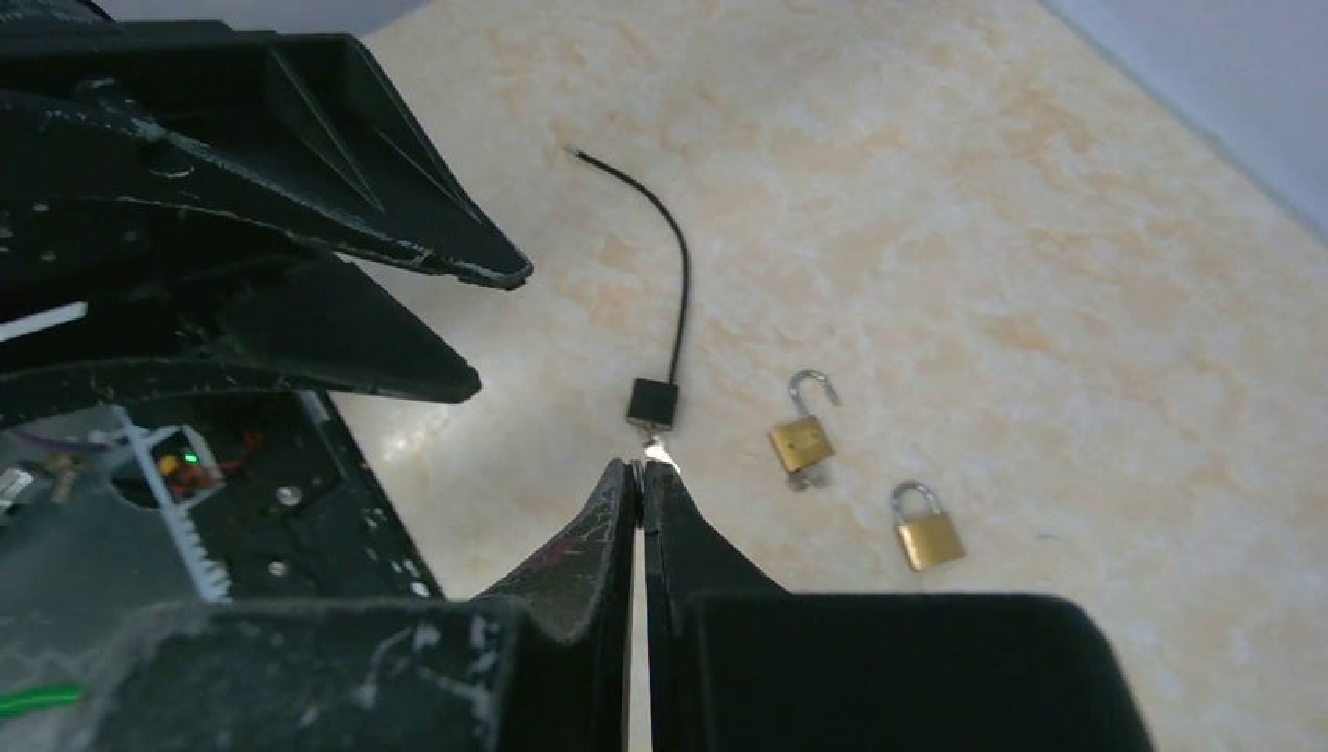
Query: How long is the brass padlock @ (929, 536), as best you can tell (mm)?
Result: That's around 58 mm.
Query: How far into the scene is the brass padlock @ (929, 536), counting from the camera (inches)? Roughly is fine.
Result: The camera is 18 in from the brass padlock @ (929, 536).
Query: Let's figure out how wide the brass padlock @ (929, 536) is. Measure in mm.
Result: 37 mm, roughly.
